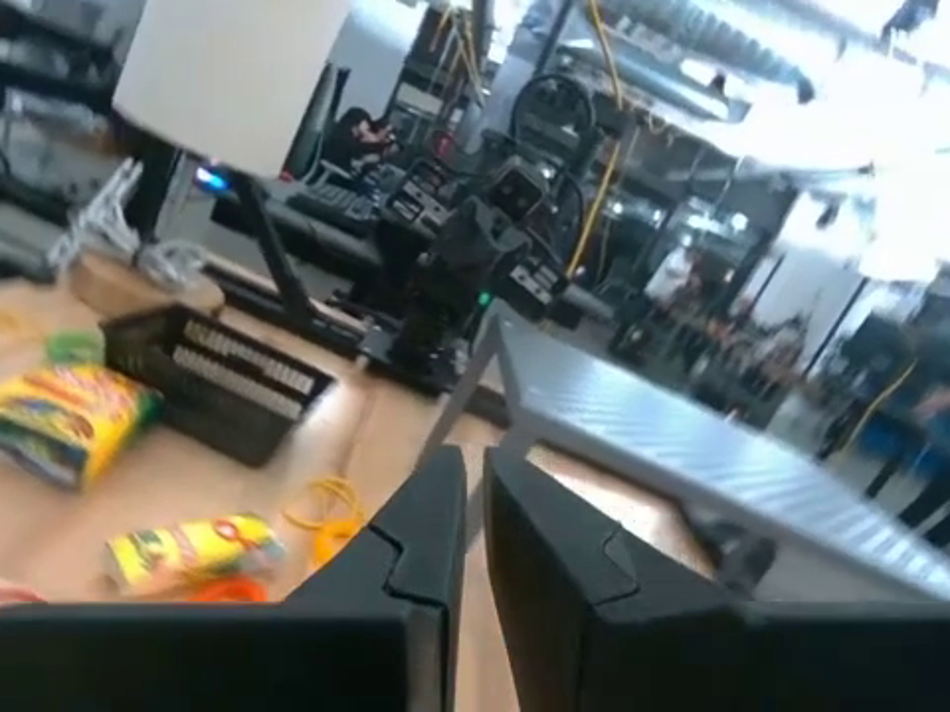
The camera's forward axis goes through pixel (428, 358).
xyz of the small yellow crayon pack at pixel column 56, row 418 relative to the camera, in centimeters, axes x right, y down, z forward.
=> (-20.7, 3.3, 36.2)
